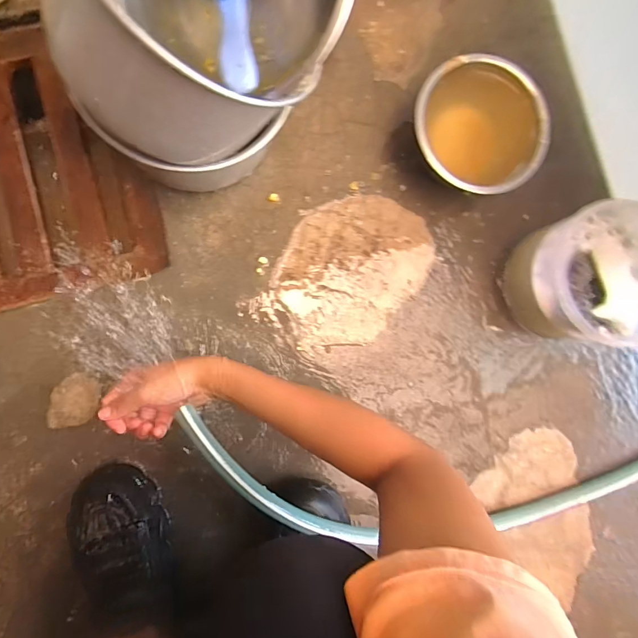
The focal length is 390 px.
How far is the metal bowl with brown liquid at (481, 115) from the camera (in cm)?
52.1
